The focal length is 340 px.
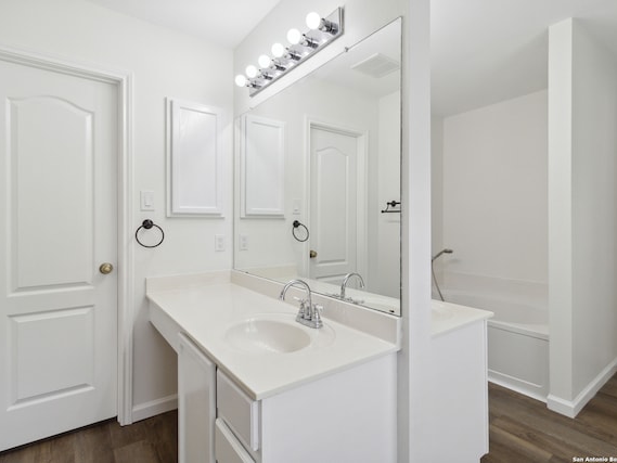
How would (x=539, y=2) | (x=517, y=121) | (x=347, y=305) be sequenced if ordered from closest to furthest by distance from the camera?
(x=347, y=305) → (x=539, y=2) → (x=517, y=121)

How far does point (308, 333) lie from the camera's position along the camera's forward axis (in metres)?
1.29

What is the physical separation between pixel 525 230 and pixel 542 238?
16 cm

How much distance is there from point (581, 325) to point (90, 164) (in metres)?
3.08

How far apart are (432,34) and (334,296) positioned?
1.71m

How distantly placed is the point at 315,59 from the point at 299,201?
70 centimetres

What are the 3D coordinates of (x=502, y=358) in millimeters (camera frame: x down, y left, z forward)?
(903, -1383, 2351)

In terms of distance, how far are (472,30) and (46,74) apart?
2.37 m

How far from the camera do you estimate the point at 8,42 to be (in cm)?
164

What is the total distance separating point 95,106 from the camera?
191 cm

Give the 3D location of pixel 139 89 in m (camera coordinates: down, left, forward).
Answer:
(-0.81, 0.97, 1.96)

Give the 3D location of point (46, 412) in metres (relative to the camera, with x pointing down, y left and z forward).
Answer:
(0.95, 1.38, 1.82)

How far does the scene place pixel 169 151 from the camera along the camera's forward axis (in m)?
2.04

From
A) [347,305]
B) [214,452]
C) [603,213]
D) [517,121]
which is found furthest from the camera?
[517,121]

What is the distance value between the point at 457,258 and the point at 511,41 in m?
2.16

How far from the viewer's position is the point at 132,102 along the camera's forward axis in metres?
1.93

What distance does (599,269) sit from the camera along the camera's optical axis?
2282 millimetres

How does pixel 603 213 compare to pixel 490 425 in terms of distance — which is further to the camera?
pixel 603 213

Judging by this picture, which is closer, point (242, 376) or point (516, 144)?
point (242, 376)

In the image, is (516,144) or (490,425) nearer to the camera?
(490,425)

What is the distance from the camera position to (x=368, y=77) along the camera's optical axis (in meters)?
1.38

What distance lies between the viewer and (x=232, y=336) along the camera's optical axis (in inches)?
54.0

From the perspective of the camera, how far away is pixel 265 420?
0.87 metres
